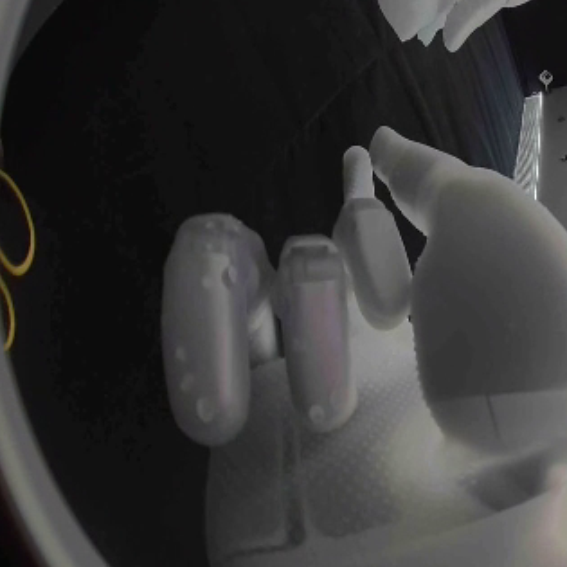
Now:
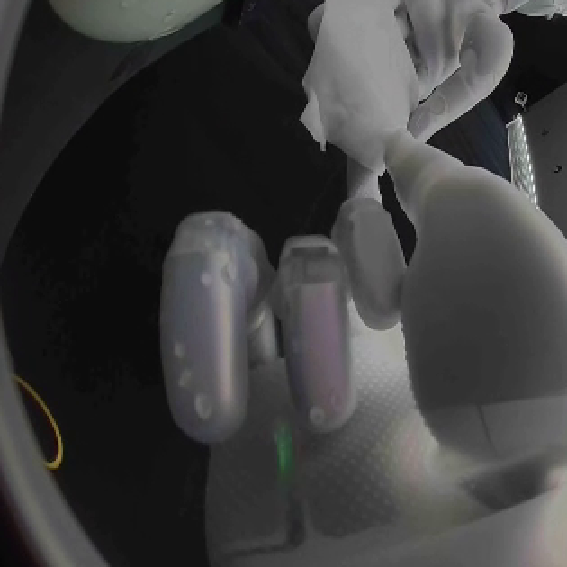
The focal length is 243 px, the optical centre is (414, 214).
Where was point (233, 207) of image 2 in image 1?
[246, 80]
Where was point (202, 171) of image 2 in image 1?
[222, 38]
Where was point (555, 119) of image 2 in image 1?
out of view
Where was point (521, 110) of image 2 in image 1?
[543, 89]
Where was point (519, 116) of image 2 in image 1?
[540, 93]
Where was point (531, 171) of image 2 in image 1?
[539, 151]
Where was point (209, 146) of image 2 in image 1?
[233, 16]
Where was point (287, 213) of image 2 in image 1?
[298, 100]
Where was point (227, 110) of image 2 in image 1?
out of view
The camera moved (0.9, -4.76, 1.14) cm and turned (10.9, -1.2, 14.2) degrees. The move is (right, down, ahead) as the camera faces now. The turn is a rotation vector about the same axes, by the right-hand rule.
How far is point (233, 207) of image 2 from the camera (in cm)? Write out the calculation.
In image 1: (246, 80)
Lens distortion: too large to triangulate
Estimated depth ≈ 50.1 cm
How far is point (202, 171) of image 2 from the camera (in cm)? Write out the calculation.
In image 1: (222, 38)
Lens distortion: too large to triangulate
Estimated depth ≈ 45.5 cm
